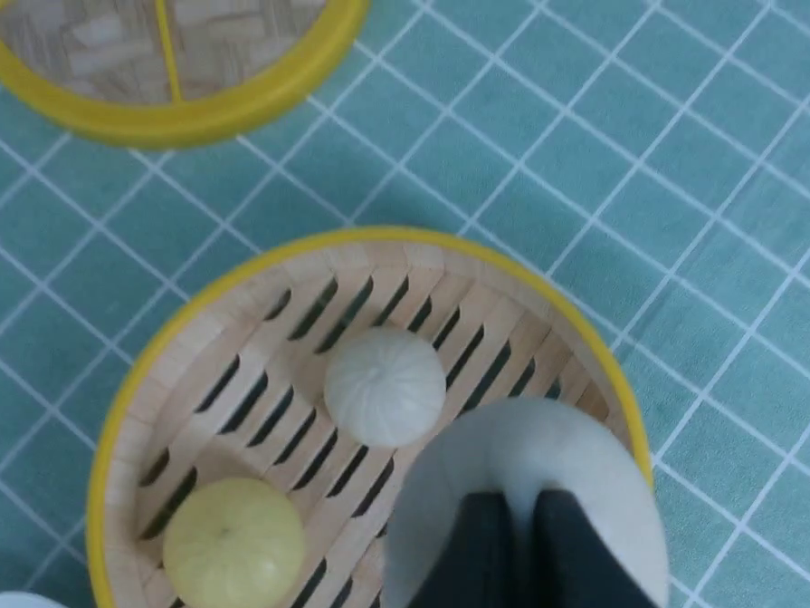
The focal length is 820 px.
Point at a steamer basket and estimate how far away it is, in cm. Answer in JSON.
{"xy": [219, 415], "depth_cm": 37.1}
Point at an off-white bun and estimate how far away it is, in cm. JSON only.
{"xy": [525, 447], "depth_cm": 11.9}
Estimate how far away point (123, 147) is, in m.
0.429
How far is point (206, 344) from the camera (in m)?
0.368
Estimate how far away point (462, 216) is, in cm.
42.2
